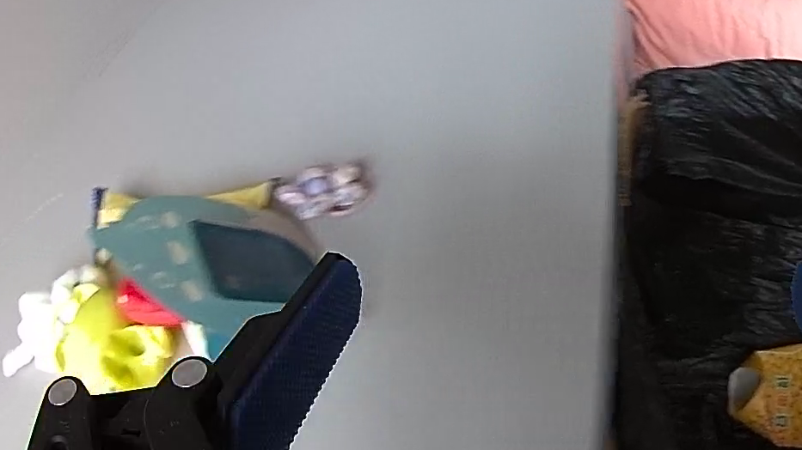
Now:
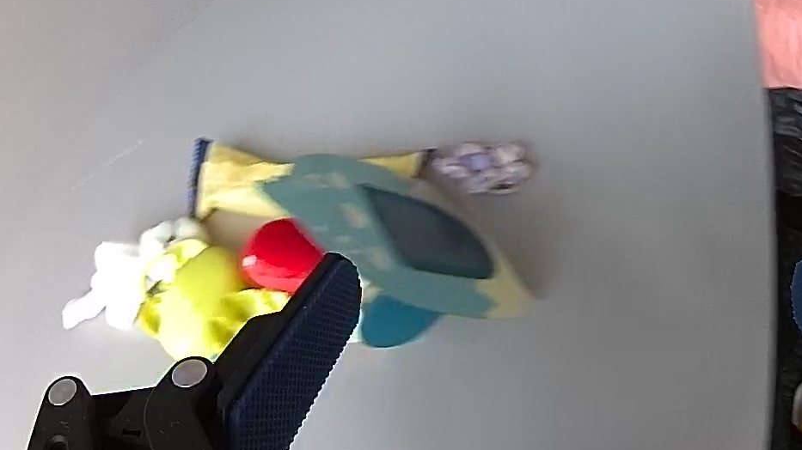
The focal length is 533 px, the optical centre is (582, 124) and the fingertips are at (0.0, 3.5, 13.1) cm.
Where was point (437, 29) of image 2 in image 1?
[301, 55]
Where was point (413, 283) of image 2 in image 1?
[225, 313]
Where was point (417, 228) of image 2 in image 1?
[242, 258]
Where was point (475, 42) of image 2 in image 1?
[333, 64]
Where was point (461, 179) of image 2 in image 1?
[297, 205]
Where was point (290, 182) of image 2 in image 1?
[121, 226]
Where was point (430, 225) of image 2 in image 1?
[258, 254]
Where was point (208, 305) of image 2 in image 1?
[100, 343]
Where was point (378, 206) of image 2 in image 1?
[205, 240]
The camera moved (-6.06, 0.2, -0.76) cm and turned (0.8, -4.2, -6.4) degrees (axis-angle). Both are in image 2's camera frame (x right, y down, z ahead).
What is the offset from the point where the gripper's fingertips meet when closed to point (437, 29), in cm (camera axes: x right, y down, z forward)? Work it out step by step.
In image 1: (301, 55)
Lens distortion: too large to triangulate
Estimated depth ≈ 34.1 cm
Right of the camera ≈ -9.7 cm
Down from the camera ≈ -6.3 cm
Offset = (right, down, depth) - fingertips = (-9.7, -6.3, 34.1) - (0.0, 3.5, 13.1) = (-9.7, -9.8, 21.0) cm
Between the fingers? no
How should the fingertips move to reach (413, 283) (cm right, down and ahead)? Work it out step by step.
In image 1: (225, 313)
Lens distortion: too large to triangulate
Estimated depth ≈ 15.0 cm
Right of the camera ≈ -5.1 cm
Down from the camera ≈ 4.8 cm
Offset = (right, down, depth) - fingertips = (-5.1, 4.8, 15.0) - (0.0, 3.5, 13.1) = (-5.1, 1.3, 1.9) cm
Between the fingers? no
